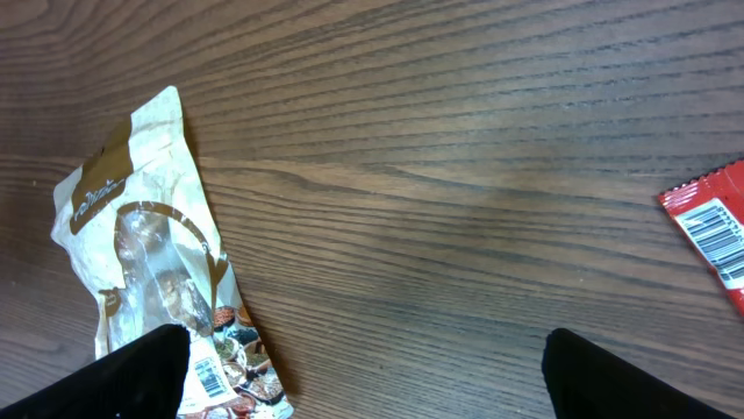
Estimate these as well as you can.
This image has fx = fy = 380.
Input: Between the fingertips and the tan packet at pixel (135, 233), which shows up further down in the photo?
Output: The fingertips are further down in the photo.
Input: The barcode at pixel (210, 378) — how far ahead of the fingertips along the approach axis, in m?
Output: 0.088 meters forward.
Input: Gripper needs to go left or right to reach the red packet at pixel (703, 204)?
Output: Right, that's it.
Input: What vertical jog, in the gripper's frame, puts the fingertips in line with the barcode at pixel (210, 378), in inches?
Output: Move the gripper 4.5 inches down.
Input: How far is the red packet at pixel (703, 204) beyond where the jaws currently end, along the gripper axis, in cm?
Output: About 6.5 centimeters.
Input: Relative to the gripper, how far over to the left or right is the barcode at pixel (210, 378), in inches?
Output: 3.7 inches left or so.
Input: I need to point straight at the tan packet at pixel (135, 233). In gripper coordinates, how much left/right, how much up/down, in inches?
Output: It's 5.9 inches left and 1.7 inches down.
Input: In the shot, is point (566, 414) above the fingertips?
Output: No.
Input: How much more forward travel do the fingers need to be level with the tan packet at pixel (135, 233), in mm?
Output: 139 millimeters in the pointing direction.
